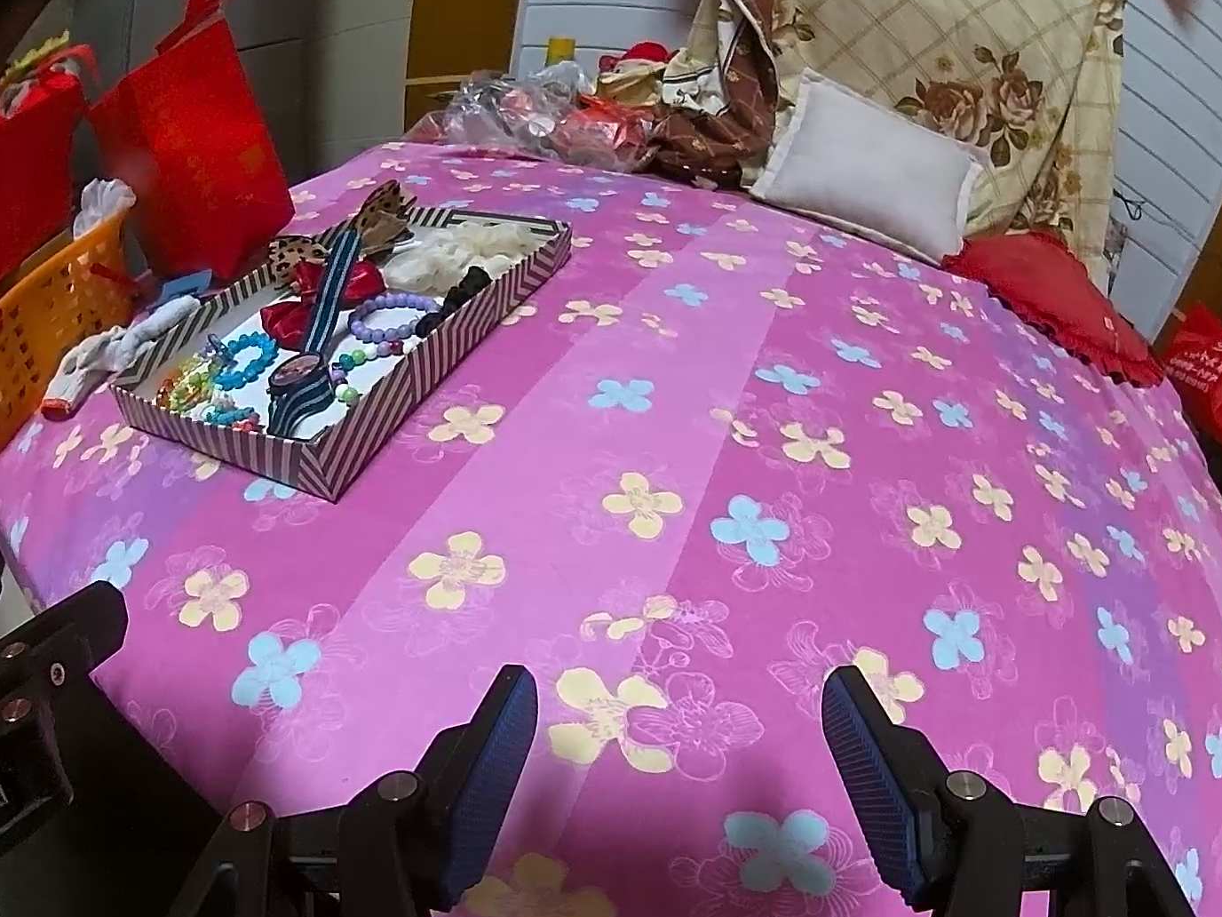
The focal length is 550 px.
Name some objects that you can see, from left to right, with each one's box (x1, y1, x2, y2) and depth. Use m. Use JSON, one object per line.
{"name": "striped cardboard box", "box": [110, 207, 571, 501], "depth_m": 0.210}
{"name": "blue beaded bracelet", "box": [213, 331, 278, 390], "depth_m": 0.260}
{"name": "red plastic bag", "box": [551, 94, 655, 171], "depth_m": 0.797}
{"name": "white pillow", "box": [751, 70, 983, 264], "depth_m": 0.816}
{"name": "red pillow", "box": [943, 232, 1162, 387], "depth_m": 0.677}

